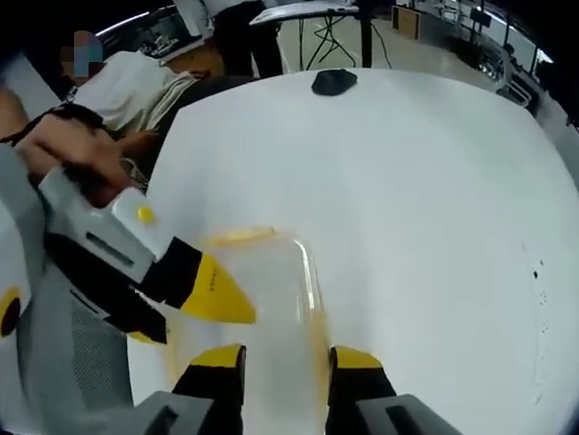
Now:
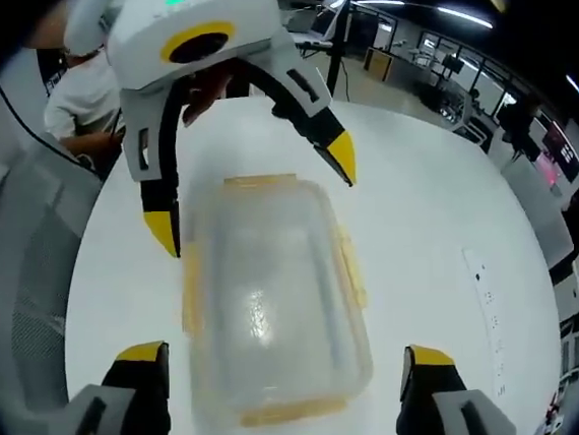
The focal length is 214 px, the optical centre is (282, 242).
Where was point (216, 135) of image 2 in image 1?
[254, 125]
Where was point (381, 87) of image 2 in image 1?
[416, 46]
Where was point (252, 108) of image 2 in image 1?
[287, 88]
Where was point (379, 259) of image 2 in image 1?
[439, 261]
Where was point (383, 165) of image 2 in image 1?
[439, 143]
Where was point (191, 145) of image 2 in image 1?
[228, 140]
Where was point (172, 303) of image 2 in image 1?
hidden
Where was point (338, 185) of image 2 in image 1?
[394, 173]
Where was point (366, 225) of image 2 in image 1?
[426, 220]
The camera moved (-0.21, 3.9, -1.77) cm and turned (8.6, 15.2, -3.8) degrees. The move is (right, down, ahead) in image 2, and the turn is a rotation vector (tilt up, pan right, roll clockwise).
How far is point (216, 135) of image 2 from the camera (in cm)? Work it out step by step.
Same point in image 1: (254, 125)
Lens distortion: too large to triangulate
Depth ≈ 33.0 cm
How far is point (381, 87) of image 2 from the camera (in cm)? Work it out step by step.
Same point in image 1: (416, 46)
Lens distortion: too large to triangulate
Depth ≈ 250.3 cm
